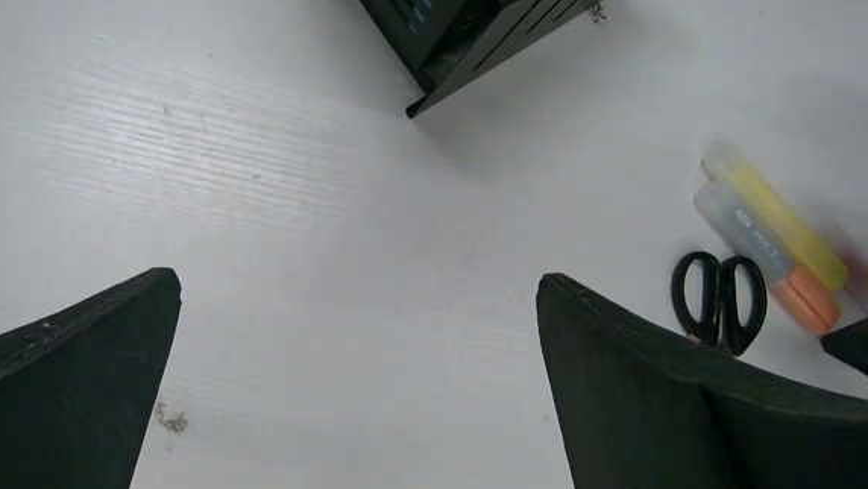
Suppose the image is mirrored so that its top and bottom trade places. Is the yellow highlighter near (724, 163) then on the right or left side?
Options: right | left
right
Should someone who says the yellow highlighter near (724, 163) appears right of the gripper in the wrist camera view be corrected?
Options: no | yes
no
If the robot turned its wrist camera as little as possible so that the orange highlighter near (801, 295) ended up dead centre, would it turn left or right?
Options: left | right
right
